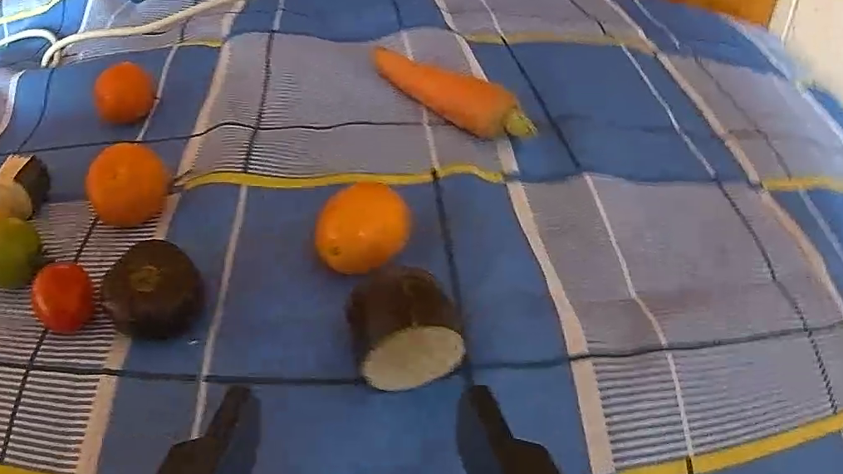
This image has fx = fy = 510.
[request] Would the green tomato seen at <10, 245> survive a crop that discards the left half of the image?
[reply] no
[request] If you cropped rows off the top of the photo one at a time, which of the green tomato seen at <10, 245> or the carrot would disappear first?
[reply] the carrot
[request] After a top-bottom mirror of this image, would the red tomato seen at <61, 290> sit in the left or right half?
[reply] left
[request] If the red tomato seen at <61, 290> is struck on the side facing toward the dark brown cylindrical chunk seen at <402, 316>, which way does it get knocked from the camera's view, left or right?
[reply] left
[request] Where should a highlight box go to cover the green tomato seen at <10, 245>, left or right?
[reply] left
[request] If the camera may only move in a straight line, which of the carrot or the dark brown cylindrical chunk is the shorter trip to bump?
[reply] the dark brown cylindrical chunk
